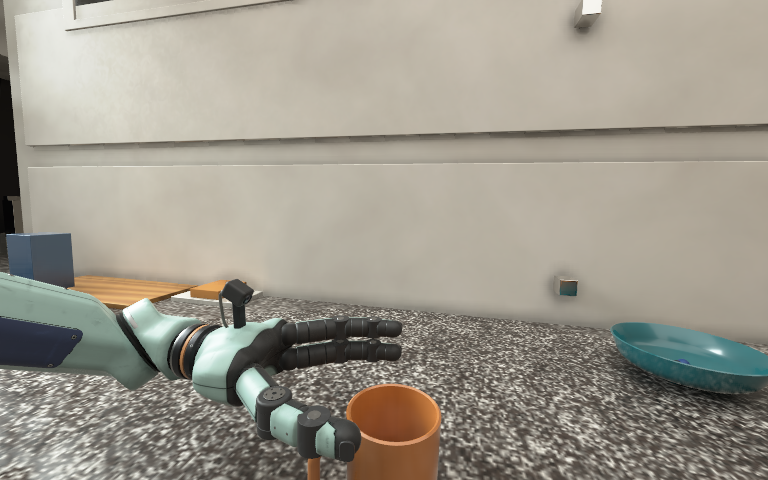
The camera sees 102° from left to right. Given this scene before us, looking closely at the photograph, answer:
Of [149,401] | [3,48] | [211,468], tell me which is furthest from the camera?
[3,48]

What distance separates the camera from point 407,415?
337 millimetres

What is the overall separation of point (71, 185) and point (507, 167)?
60.19 inches

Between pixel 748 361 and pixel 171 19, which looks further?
pixel 171 19

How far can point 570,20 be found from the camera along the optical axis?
755 mm

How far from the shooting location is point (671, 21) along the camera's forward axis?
0.711 m

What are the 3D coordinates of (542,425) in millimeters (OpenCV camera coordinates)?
(218, 256, 429)

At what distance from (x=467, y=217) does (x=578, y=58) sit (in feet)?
1.517

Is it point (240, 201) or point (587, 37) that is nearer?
point (587, 37)

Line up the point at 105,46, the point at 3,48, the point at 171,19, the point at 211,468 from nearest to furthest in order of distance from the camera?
1. the point at 211,468
2. the point at 171,19
3. the point at 105,46
4. the point at 3,48

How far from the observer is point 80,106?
3.670 feet

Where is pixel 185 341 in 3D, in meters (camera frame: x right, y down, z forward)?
(-0.210, 0.107, 0.329)

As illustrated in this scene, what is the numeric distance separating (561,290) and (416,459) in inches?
25.85

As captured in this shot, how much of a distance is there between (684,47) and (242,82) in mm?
1154

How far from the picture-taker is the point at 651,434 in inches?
16.41

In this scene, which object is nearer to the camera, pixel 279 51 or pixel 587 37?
pixel 587 37

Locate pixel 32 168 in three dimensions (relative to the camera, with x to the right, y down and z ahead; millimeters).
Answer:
(-1352, -275, 1198)

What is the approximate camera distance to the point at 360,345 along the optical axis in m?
0.386

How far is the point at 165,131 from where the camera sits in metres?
1.046

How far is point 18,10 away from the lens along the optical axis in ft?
3.816

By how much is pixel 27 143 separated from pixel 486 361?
1.778m

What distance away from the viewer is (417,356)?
0.623 metres

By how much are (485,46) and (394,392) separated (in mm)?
848
